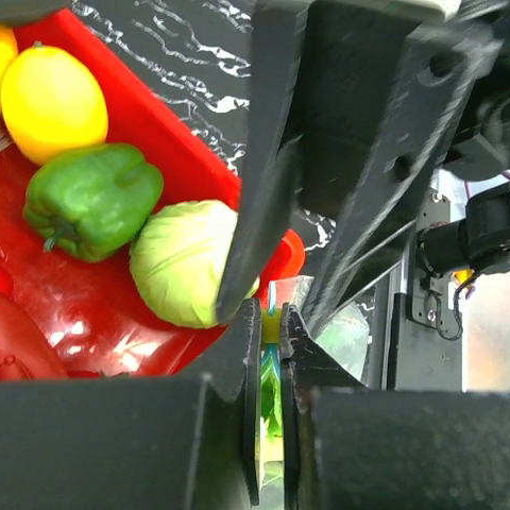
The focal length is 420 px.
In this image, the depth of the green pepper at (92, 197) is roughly 0.271 m.
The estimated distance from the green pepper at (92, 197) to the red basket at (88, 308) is 0.096 m.
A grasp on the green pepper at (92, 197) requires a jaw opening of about 0.091 m.
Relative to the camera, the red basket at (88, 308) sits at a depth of 0.319 m.
